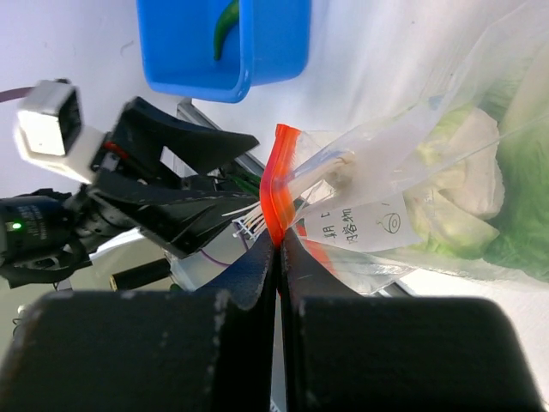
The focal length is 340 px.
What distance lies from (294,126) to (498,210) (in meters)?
0.302

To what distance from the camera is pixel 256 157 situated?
0.610 metres

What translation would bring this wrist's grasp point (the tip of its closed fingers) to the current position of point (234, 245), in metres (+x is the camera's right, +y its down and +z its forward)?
(-0.090, 0.112, 0.571)

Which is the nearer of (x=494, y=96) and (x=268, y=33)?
(x=494, y=96)

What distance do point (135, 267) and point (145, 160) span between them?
0.933 metres

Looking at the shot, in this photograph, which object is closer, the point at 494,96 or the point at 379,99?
the point at 494,96

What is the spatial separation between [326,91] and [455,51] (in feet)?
0.547

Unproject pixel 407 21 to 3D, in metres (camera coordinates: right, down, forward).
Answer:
(0.138, -0.170, 0.359)

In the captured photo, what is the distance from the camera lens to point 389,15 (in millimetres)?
373

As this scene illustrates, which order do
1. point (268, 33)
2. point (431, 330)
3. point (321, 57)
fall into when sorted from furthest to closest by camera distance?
point (321, 57) > point (268, 33) > point (431, 330)

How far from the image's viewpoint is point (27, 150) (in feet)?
0.803

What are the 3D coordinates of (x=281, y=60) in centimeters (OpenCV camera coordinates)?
(0.6, -15.4, 42.5)

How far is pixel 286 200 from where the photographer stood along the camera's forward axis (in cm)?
14.5

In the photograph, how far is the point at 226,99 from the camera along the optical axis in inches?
16.30

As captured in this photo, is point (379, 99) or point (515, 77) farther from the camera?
point (379, 99)

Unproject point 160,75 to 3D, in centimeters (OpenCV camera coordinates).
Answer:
(-20.0, -18.5, 58.4)

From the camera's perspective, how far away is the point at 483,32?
31.1 centimetres

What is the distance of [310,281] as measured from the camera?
8.8cm

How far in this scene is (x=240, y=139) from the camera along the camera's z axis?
0.336 m

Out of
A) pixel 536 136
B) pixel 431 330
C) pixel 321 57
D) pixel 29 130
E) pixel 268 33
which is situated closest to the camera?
pixel 431 330

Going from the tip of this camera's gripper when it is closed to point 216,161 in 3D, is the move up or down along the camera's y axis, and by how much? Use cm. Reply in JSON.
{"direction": "up", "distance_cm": 4.1}

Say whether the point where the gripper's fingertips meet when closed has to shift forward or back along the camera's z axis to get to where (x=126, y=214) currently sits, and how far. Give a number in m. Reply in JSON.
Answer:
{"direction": "forward", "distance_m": 0.105}

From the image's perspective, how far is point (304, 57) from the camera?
46.0 centimetres

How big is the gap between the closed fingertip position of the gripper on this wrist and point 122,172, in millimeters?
193

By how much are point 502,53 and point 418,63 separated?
7.9cm

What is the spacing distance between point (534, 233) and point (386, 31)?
25.4 centimetres

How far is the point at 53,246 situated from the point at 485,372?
31.8 cm
